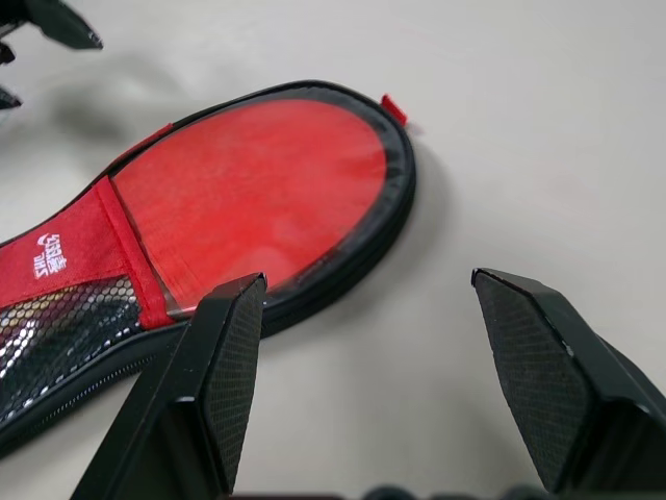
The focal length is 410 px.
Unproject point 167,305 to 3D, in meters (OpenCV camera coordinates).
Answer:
(-0.070, 0.025, 0.179)

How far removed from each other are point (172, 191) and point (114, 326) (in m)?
0.08

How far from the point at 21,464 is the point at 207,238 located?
0.406 ft

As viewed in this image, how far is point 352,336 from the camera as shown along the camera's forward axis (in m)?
0.17

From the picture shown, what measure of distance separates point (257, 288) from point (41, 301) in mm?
152

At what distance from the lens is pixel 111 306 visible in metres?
0.18

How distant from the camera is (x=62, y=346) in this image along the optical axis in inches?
6.87

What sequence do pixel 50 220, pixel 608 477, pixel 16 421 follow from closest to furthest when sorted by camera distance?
pixel 608 477 → pixel 16 421 → pixel 50 220

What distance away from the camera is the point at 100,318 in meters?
0.18

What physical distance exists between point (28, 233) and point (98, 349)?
0.328 ft

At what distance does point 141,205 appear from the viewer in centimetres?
22.5

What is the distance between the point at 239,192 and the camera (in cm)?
21.6

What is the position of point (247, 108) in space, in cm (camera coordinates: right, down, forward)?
(-5.2, -9.0, 26.2)

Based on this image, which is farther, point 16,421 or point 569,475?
point 16,421

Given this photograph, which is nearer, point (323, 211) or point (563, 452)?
point (563, 452)

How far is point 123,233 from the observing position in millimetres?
210

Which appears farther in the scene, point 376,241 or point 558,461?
point 376,241

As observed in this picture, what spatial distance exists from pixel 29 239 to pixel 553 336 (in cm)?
25.2

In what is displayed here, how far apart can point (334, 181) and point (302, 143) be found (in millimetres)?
37

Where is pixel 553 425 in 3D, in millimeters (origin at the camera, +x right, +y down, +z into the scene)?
(38, 30, 68)

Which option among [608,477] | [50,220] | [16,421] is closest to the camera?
[608,477]

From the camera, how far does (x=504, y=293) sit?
0.09 meters

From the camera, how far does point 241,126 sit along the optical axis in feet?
0.82
